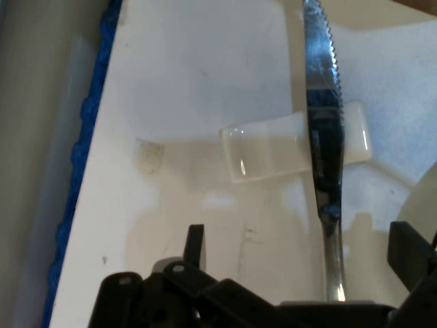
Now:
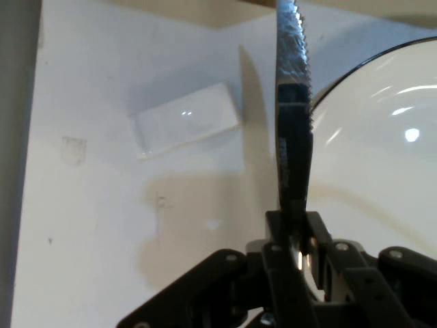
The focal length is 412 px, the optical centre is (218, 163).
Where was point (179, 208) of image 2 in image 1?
[269, 246]
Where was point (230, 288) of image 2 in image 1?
moved
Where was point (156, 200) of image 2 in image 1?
[242, 232]
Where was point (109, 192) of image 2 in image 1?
[185, 213]
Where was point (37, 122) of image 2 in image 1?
[108, 116]
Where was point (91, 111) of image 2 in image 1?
[175, 111]
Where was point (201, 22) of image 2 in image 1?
[334, 20]
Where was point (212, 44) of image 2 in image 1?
[343, 49]
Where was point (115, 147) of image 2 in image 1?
[200, 161]
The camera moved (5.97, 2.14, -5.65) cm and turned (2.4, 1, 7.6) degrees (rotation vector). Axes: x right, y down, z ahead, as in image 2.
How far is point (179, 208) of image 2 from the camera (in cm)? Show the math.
Match in image 1: (269, 246)
Lens distortion: small
Corrected for the turn = (269, 246) rotated by (-2.4, -1, -7.6) degrees = (274, 257)
Disparity in x = 274 − 179 = 95 px
Pixels from centre = 274 − 218 = 56 px
Depth = (focal length × move right − pixels from centre × move ahead) ÷ disparity = (412 × 5.97 − 56 × (-5.65)) ÷ 95 = (2459.64 − (-316.4)) ÷ 95 = 2776.04 ÷ 95 = 29.2 cm
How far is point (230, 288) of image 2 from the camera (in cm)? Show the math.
Match in image 1: it moved, so can't triangulate
Depth by eye ≈ 12.8 cm
